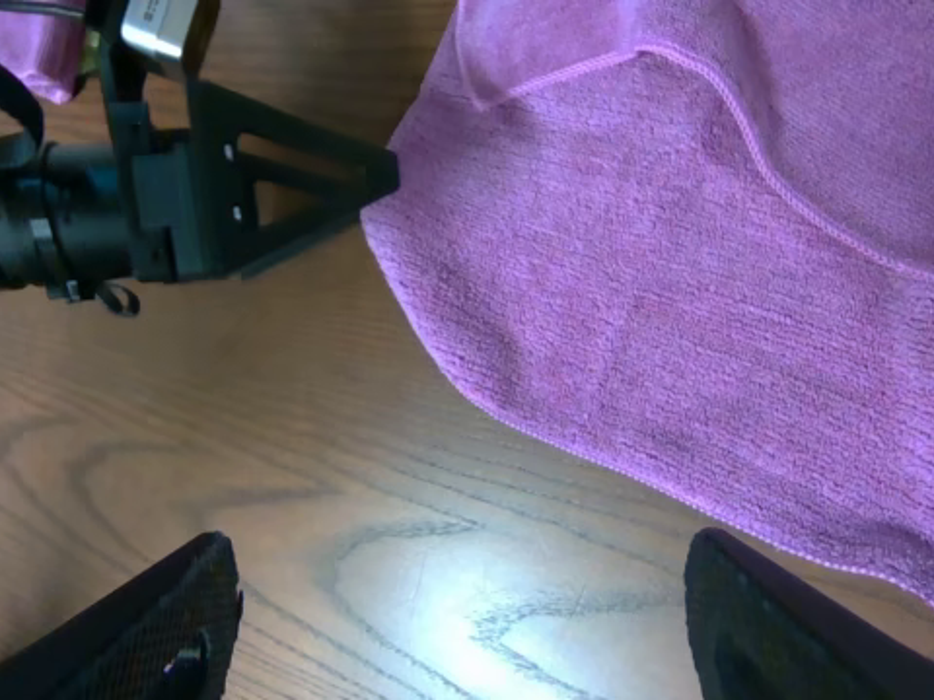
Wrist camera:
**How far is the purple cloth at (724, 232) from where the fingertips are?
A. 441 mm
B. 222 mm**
B

